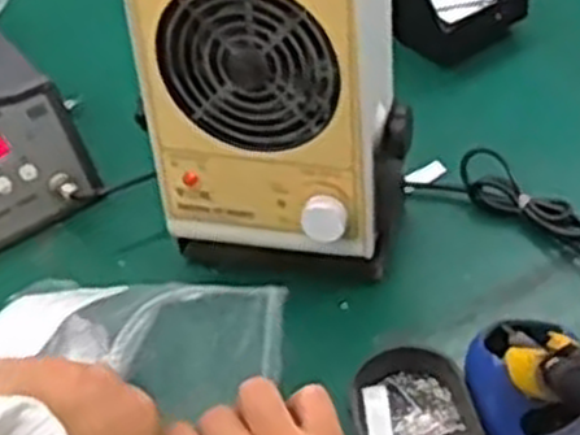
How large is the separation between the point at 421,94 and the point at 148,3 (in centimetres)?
29.3

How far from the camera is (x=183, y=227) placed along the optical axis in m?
0.712

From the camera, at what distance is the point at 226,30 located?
0.627 meters

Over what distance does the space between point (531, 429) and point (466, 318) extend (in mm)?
134

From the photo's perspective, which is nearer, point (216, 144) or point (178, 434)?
point (178, 434)

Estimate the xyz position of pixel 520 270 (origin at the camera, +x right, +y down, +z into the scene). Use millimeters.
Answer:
(164, 37, 719)

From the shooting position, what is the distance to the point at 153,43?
0.643 metres

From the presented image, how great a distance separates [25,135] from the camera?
776 mm

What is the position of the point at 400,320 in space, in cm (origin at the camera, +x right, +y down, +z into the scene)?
(7.7, 7.2, 71.8)

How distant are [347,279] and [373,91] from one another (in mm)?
140

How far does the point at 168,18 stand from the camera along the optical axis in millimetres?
634

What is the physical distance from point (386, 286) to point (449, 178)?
0.346ft

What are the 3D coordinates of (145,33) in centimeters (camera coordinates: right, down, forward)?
(-8.2, -10.8, 64.0)

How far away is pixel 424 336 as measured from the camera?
70.6cm

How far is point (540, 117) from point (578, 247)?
154mm

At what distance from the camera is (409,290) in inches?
28.69

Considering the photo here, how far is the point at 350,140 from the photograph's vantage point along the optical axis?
64.4 cm

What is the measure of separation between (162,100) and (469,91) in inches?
11.78

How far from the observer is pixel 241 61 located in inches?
24.94
